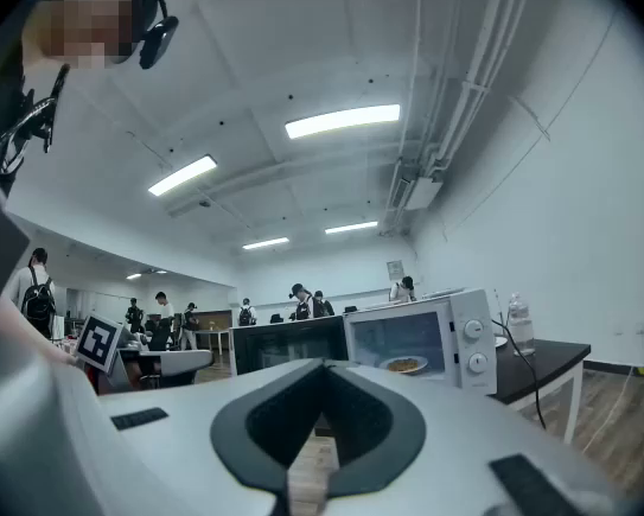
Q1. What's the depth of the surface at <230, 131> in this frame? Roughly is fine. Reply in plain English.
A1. The surface at <230, 131> sits about 2.2 m away.

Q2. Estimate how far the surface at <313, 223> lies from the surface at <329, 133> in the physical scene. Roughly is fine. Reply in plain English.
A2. Best guess: 2.5 m.

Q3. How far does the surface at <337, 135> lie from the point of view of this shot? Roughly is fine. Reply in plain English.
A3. Depth: 2.4 m.

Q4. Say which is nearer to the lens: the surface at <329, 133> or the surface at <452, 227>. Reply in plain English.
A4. Closer: the surface at <329, 133>

